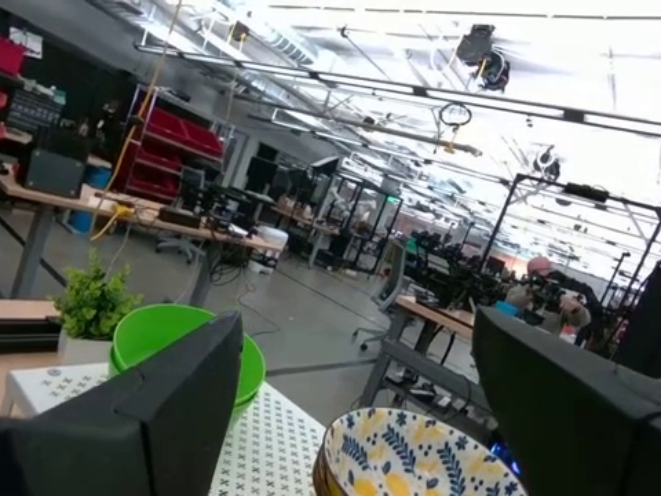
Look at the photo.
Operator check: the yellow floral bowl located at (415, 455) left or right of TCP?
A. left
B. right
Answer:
B
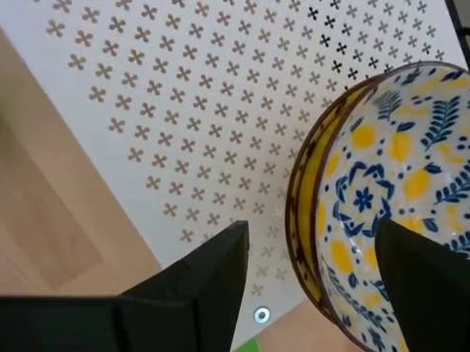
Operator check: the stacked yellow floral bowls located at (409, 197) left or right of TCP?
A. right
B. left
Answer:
A
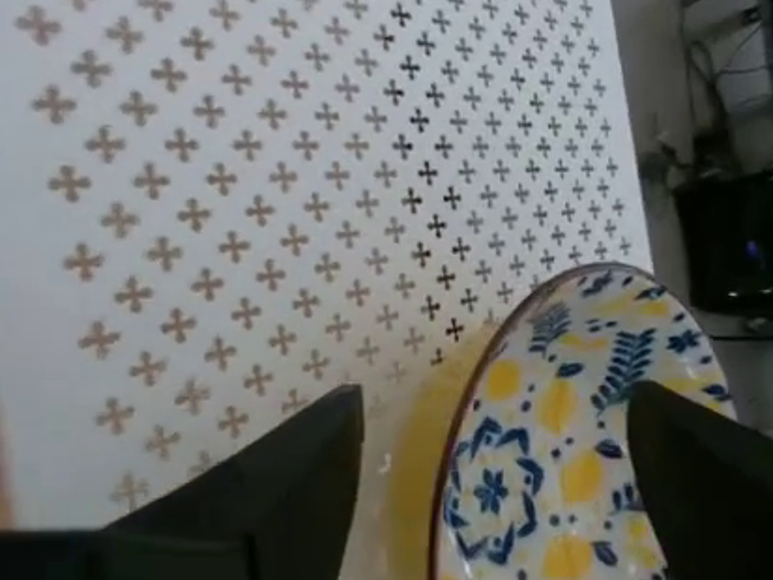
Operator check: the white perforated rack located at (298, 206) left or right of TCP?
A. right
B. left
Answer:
B
